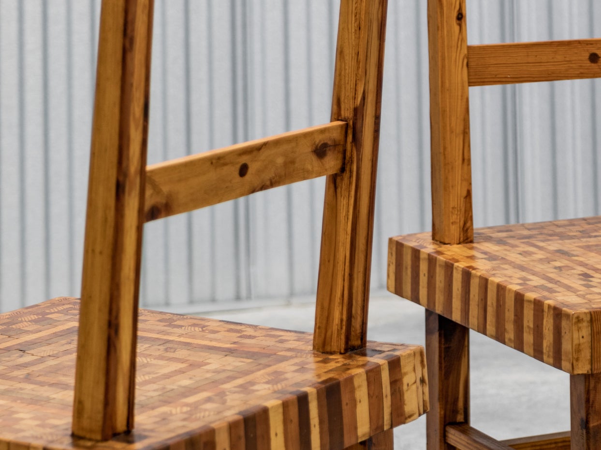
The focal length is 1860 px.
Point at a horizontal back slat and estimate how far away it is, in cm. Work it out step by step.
Pixel: (244, 169)
Edge pixels: (146, 197), (344, 142)
Apparent span = sqrt((344 - 146)^2 + (197 - 142)^2) = 205 px
Actual span ≈ 20.5 cm
Depth = focal length * actual span / apparent span = 1860 * 20.5 / 205 = 186.0 cm
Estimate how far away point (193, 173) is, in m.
1.800
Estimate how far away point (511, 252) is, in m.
2.518
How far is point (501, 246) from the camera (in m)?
2.559
